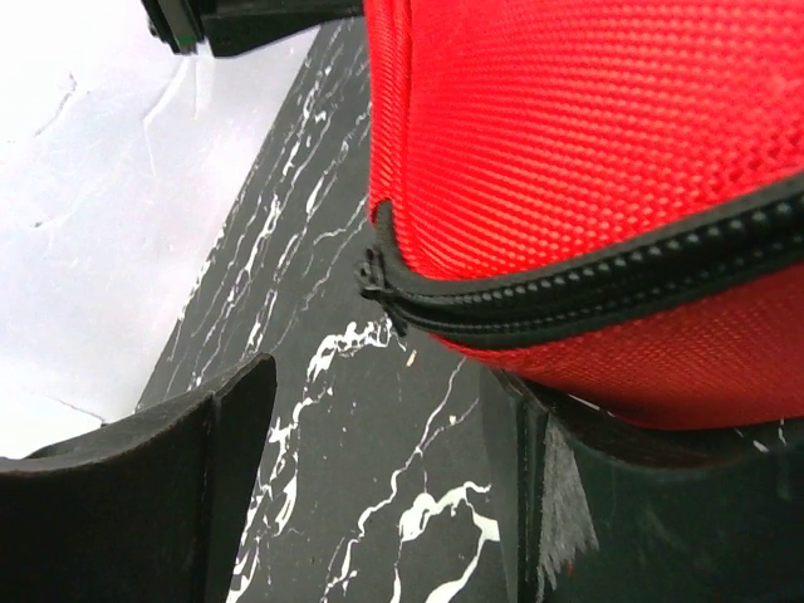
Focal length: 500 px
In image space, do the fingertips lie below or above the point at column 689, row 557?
above

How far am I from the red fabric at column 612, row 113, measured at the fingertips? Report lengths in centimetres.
10.1

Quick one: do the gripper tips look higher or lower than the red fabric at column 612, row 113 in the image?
lower

